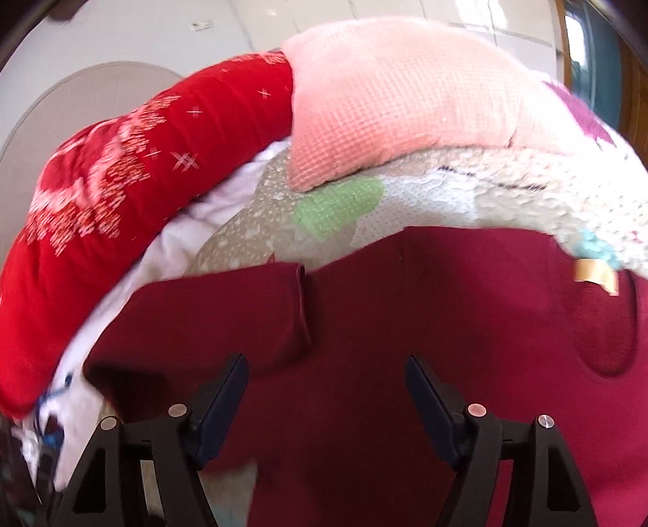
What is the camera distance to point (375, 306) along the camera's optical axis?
6.09 inches

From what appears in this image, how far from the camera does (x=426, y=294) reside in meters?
0.147

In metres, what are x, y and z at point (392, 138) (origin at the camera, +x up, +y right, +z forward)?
(0.120, 0.065, 0.225)

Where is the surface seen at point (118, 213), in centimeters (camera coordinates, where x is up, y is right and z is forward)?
(6.9, -25.9, 25.2)

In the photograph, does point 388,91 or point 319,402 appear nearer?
point 319,402

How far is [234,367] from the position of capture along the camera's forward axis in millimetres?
89

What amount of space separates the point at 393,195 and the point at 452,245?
0.083 meters

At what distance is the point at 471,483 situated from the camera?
0.121ft

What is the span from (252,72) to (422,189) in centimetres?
32.8

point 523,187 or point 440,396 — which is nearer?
point 440,396

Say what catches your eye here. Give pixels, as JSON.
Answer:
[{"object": "white wall", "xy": [159, 33]}, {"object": "small tan tag", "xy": [594, 275]}]

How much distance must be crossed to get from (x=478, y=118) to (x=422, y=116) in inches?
2.65

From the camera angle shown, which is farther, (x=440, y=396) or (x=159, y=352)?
(x=159, y=352)

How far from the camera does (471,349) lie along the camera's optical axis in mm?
117

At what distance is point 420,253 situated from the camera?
0.165 metres

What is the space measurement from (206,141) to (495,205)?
36.1cm

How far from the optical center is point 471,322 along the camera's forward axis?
127 millimetres

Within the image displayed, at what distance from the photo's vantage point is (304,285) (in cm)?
17.9
